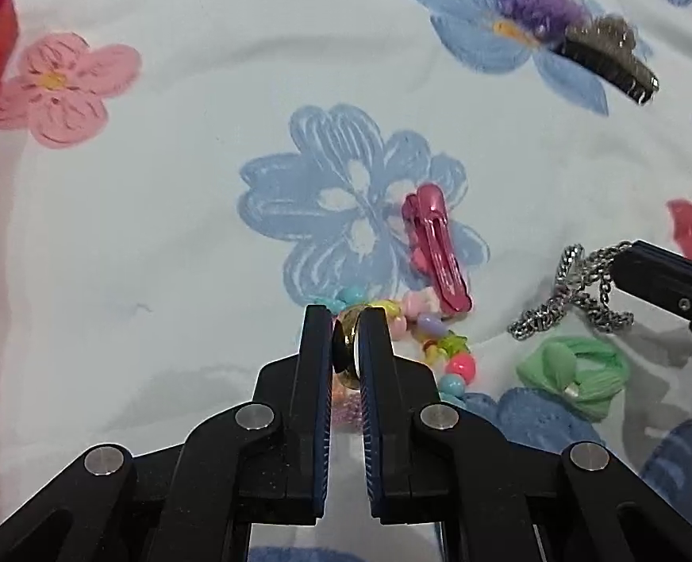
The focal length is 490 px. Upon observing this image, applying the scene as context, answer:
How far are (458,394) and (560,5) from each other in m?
0.32

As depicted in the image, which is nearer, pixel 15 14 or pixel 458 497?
pixel 458 497

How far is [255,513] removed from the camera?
74 millimetres

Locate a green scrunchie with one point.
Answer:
[576, 367]

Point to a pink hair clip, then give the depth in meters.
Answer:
[437,252], 0.206 meters

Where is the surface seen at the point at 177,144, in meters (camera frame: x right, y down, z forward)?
(-0.074, -0.058, 0.198)

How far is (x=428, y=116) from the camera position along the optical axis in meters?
0.24

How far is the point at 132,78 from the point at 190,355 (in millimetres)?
138

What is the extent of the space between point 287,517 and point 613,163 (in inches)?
11.44

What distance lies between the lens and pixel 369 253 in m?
0.20

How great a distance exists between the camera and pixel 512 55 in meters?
0.28

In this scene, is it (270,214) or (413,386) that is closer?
(413,386)

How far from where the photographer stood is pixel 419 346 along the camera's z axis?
187 mm

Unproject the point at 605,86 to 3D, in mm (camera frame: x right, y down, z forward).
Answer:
(196, -137, 307)

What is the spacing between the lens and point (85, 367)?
0.15 m

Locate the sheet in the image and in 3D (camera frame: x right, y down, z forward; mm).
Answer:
(180, 205), at (-67, -29, 187)

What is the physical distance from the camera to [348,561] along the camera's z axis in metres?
0.13

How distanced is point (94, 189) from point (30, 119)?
5.6 cm

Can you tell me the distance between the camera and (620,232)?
0.25 metres

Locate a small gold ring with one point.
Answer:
[346,355]

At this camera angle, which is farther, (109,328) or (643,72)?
(643,72)
